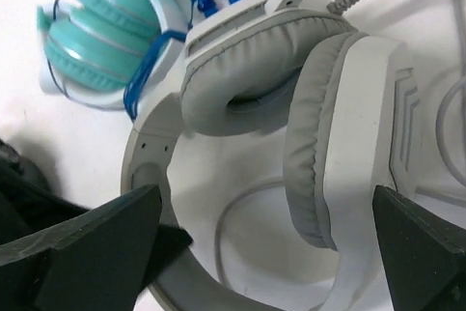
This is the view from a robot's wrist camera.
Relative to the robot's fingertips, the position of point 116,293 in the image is lower.
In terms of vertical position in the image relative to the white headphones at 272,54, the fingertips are further down.
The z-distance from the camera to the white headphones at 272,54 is 7.3 inches.
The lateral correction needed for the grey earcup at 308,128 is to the right.
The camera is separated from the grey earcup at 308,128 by 6.2 inches.
